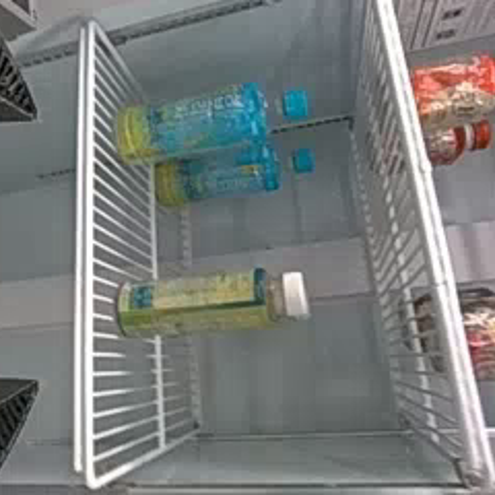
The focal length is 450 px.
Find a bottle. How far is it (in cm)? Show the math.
Position in the image: (248, 300)
Opposite edges: (117, 314), (304, 293)
Apparent size = sqrt((304 - 117)**2 + (314 - 293)**2) = 188 px
Physical size ~ 17.9 cm
Depth = focal length * physical size / apparent size = 450 * 17.9 / 188 = 42.8 cm
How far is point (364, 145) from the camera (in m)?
0.590
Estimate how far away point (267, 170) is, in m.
0.555
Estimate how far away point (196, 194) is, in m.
0.588
